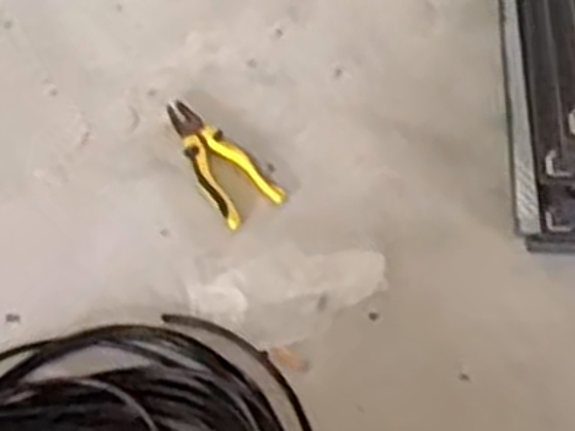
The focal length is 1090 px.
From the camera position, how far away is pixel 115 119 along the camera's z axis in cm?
129.6

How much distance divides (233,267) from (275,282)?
0.047m

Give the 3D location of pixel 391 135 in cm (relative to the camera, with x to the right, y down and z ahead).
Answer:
(12.1, -9.4, 129.1)

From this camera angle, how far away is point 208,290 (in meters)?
1.148

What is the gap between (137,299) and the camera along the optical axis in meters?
1.160

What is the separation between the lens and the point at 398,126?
129.6cm

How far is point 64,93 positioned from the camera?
51.96 inches

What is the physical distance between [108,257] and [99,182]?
0.097 meters

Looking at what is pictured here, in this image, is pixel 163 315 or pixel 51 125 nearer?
pixel 163 315

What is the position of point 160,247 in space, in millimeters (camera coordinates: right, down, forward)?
(-139, 35, 1191)

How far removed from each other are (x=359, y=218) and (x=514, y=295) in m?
0.189

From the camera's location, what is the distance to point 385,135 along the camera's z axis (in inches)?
50.83

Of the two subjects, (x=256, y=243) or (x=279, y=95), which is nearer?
(x=256, y=243)

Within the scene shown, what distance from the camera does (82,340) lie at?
1.114 meters

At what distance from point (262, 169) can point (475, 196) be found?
9.37 inches

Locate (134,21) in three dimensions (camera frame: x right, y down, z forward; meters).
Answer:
(-0.197, -0.250, 1.389)

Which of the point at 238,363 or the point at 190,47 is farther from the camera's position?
the point at 190,47

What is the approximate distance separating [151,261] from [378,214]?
0.259 m

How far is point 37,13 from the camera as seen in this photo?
1395mm

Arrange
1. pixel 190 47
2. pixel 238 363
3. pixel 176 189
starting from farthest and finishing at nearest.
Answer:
pixel 190 47, pixel 176 189, pixel 238 363

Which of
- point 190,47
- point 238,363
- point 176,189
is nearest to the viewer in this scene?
point 238,363

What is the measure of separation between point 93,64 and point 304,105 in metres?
0.271

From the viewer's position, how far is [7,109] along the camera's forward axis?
129.4 centimetres
